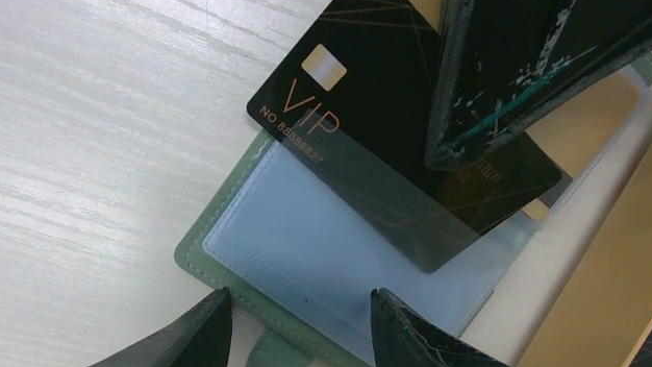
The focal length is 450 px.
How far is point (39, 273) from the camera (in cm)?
14.1
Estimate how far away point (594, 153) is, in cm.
15.4
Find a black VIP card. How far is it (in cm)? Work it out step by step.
Pixel: (341, 103)
Edges: (304, 35), (503, 220)
Size in the image = sqrt((503 - 304)**2 + (220 - 35)**2) = 272 px
Physical size ~ 8.8 cm
Depth = focal length * physical size / size in the image = 450 * 8.8 / 272 = 14.6 cm
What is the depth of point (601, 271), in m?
0.159
